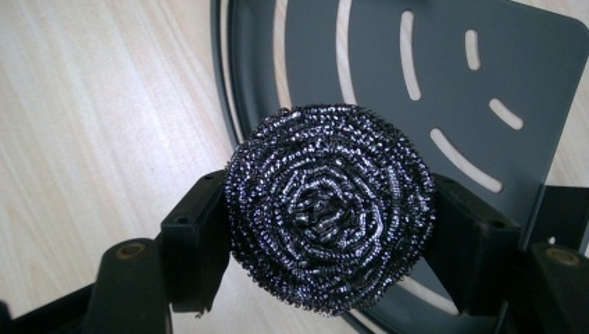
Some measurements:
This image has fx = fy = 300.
Prompt: Which one is farther, camera-wise: the dark grey corner tray or the round steel wool scourer?
A) the round steel wool scourer B) the dark grey corner tray
Response: B)

Prompt: What width must the gripper clear to close on the round steel wool scourer?
A) 5.1 centimeters B) 3.2 centimeters C) 8.1 centimeters
Response: A)

Prompt: Distance, the dark grey corner tray @ (532,41) to the round steel wool scourer @ (329,188)?
A) 36.0 centimeters B) 19.7 centimeters
Response: B)

